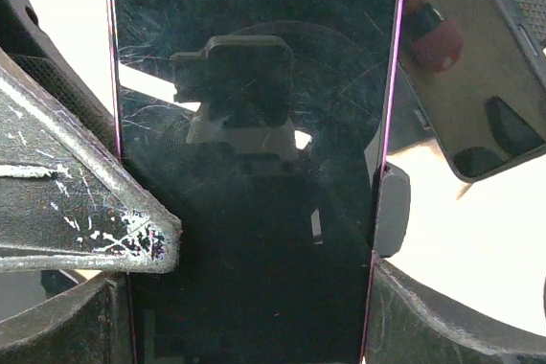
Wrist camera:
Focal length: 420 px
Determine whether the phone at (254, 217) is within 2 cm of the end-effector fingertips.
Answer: Nope
